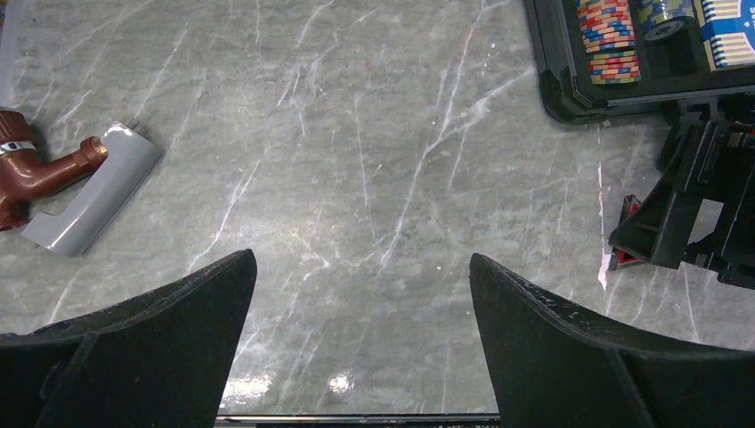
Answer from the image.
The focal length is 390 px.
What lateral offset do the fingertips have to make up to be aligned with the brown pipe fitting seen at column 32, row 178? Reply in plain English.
Seen from the wrist camera, the brown pipe fitting seen at column 32, row 178 is offset from the fingertips by 9.8 in left.
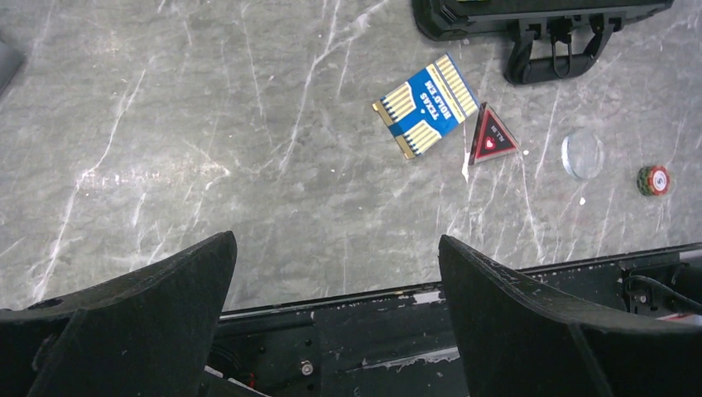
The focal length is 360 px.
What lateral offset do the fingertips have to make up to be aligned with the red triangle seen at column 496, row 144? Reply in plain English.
Seen from the wrist camera, the red triangle seen at column 496, row 144 is offset from the fingertips by 6.4 in right.
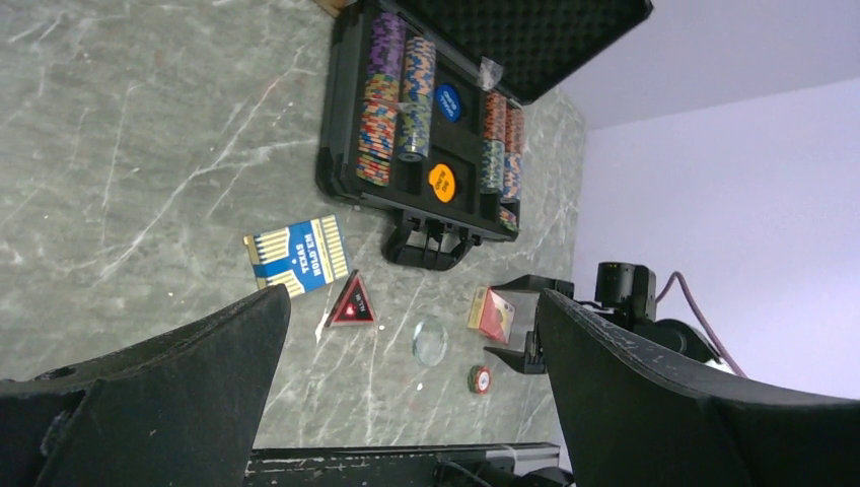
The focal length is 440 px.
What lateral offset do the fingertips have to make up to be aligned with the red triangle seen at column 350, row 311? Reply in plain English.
Seen from the wrist camera, the red triangle seen at column 350, row 311 is offset from the fingertips by 3.2 in left.
